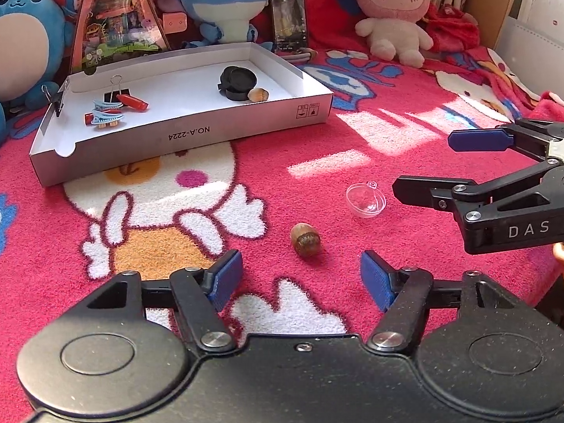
- nearer the camera, the white tray or the red blanket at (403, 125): The white tray.
- the small brown nut span across: 0.018 m.
- farther object (the small brown nut | the black round case): The black round case.
